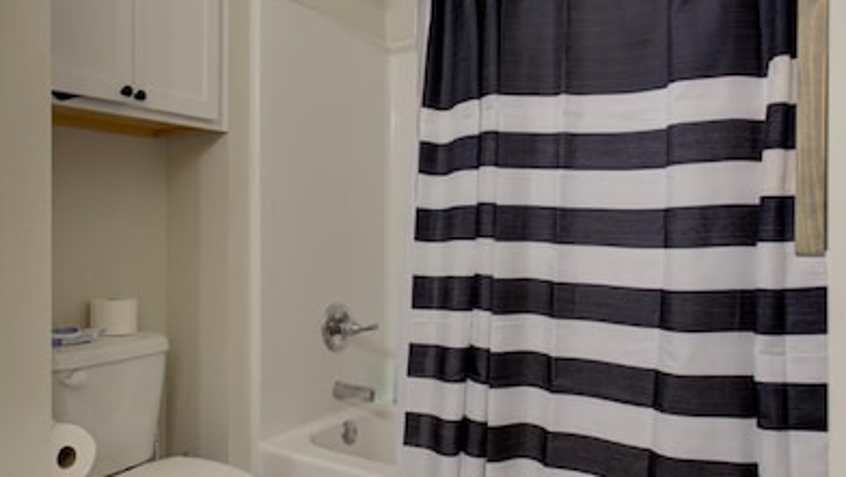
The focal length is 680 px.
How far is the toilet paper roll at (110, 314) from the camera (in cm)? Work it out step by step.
Endpoints: (88, 316), (138, 316)
Physical size ≈ 14.8 cm
Apparent size = 138 − 88 = 50 px
Depth = focal length × physical size ÷ apparent size = 680 × 14.8 ÷ 50 = 201.3 cm
